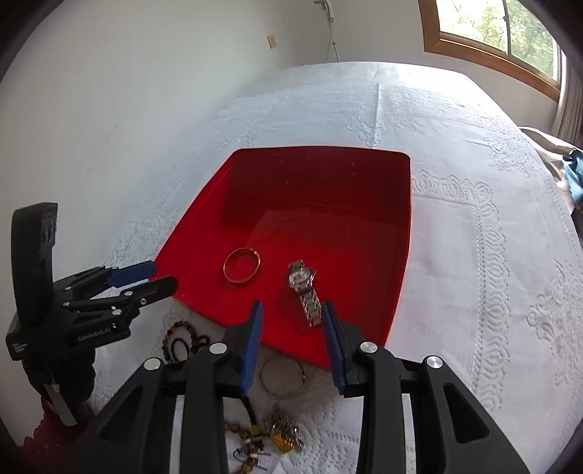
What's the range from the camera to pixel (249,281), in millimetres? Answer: 259
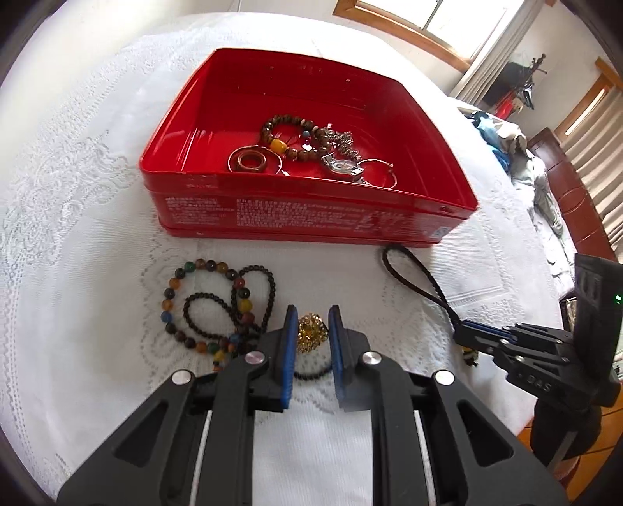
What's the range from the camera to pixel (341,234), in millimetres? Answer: 177
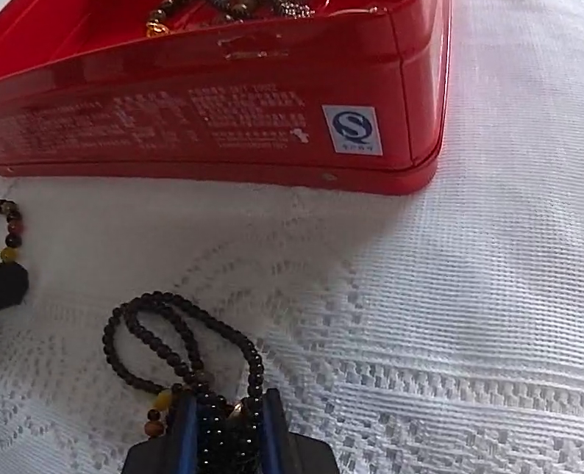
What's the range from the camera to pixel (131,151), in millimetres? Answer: 168
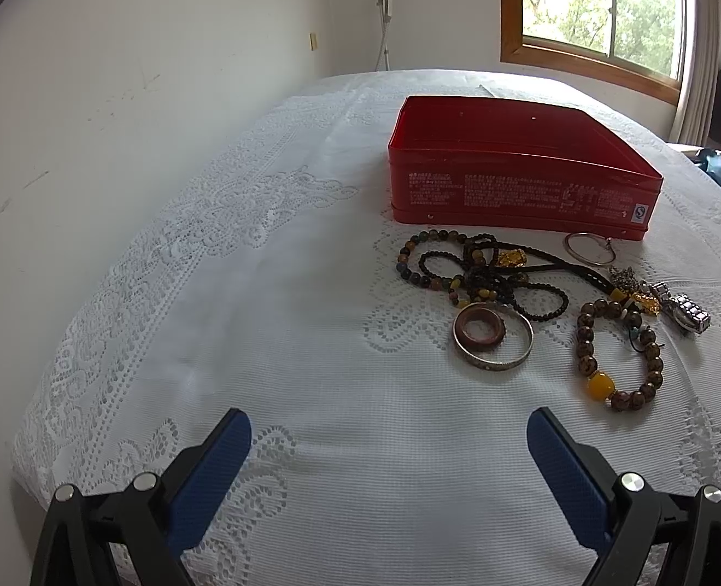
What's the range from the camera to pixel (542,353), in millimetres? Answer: 171
